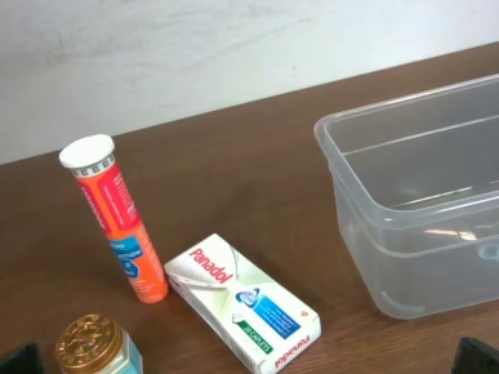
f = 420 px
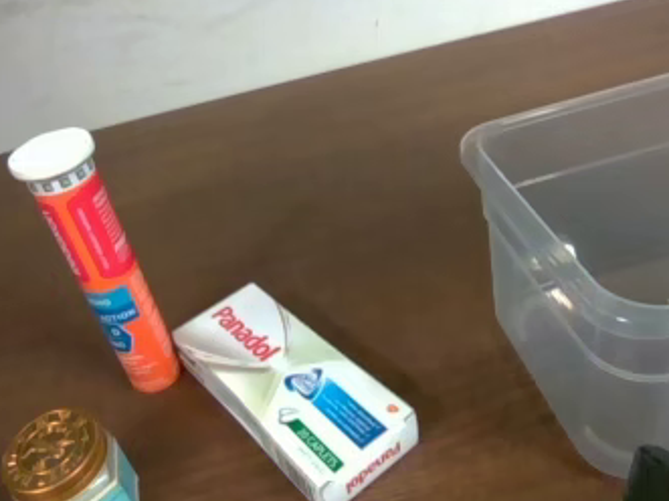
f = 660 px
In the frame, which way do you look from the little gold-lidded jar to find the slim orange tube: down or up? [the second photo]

Up

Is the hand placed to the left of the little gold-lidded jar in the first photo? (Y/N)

N

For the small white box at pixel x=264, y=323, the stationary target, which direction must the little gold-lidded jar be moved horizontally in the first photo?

Right

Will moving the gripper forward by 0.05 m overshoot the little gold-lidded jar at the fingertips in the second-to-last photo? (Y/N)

N

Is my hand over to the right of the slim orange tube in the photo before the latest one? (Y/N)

Y

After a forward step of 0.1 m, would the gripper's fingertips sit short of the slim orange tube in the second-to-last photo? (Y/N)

Y

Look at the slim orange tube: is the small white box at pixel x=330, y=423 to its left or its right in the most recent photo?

Right

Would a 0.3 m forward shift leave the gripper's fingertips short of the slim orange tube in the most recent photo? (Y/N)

N

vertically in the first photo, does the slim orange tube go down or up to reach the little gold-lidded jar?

Down

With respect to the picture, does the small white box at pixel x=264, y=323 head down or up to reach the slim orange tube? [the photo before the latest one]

Up

